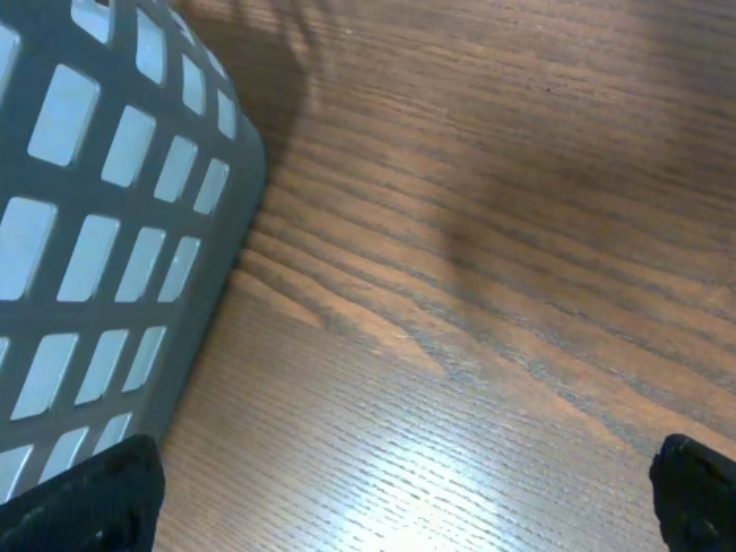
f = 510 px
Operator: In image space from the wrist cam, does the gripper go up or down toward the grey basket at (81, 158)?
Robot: up
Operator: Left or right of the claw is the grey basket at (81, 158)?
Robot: left
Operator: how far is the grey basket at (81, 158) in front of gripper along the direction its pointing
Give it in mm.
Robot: 53
